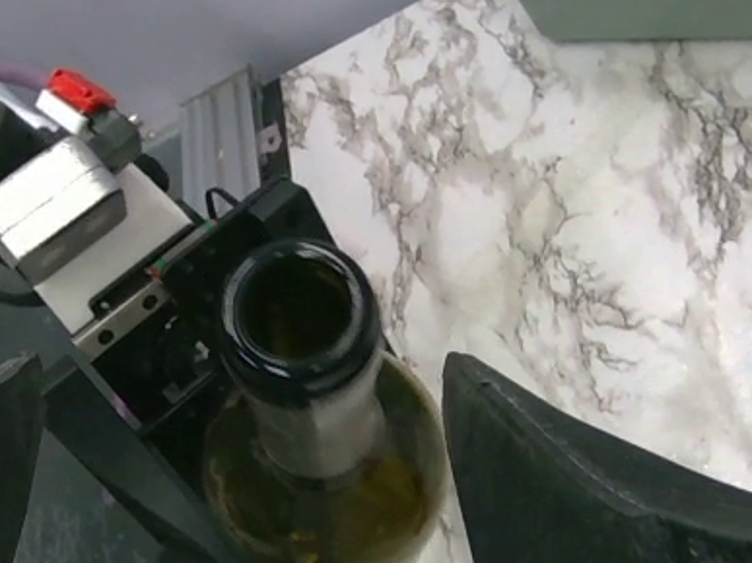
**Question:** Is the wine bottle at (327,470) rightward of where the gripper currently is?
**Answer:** Yes.

